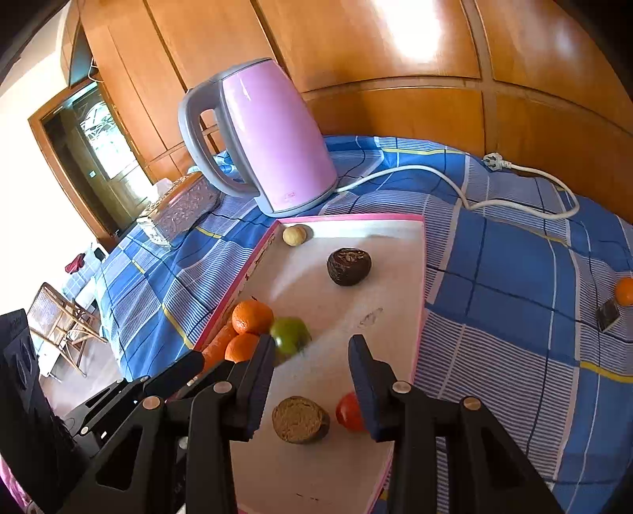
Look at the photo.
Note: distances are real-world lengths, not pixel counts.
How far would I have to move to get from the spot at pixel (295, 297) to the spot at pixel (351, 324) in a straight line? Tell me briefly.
7.0 cm
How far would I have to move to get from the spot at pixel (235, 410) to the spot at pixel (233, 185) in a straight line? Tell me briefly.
30.0 cm
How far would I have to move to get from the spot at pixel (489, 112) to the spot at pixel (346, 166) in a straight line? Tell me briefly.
29.0 cm
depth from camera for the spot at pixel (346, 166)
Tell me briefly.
42.5 cm from the camera.
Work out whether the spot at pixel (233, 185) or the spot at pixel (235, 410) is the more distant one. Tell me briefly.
The spot at pixel (233, 185), I'd say.
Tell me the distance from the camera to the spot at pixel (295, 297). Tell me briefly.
25.1 cm or so.
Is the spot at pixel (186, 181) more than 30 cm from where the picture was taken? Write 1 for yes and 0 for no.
1
